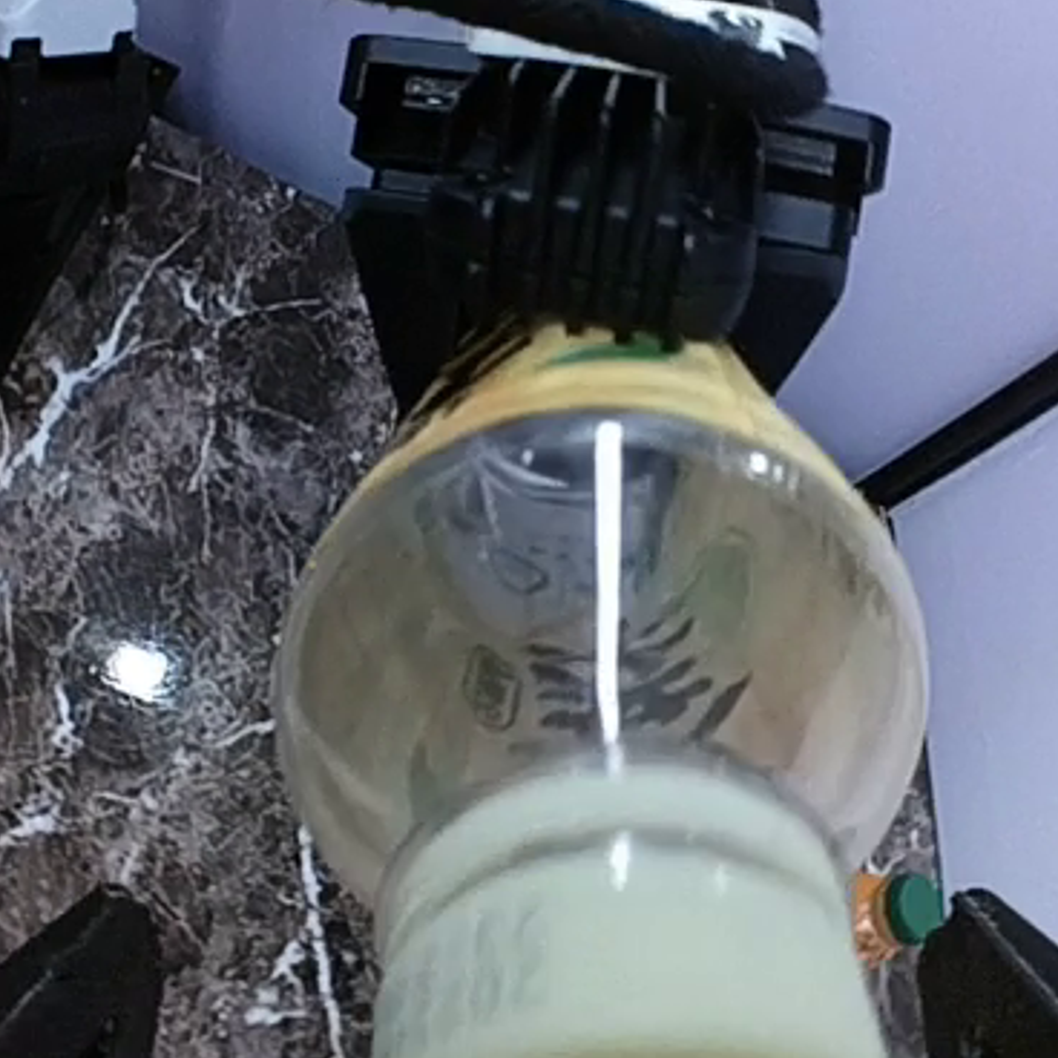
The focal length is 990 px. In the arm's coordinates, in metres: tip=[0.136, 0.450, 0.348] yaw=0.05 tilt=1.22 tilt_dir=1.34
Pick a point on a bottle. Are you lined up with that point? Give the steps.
Bottle: pixel (605, 656)
Where the gripper would land if lowered vertically: (45, 1031)
Offset right in the picture ≈ -0.020 m (measured in the arm's xy plane; from this camera angle, the point appears right of the landing spot)
Offset up in the picture ≈ 0.016 m
Picture right, in the arm's axes = (cos(yaw), sin(yaw)) = (cos(0.05), sin(0.05)) = (0.999, 0.050)
Picture up, in the arm's axes = (-sin(yaw), cos(yaw)) = (-0.050, 0.999)
Move = offset right · picture right + offset up · picture up = -0.020 · (0.999, 0.050) + 0.016 · (-0.050, 0.999) = (-0.021, 0.015) m
Goal = tip + move = (0.136, 0.450) + (-0.021, 0.015) = (0.115, 0.465) m
Distance to move = √((-0.021)² + 0.015²) = 0.026 m
Lined up (within 0.02 m)? 0.026 ≥ 0.02, so no
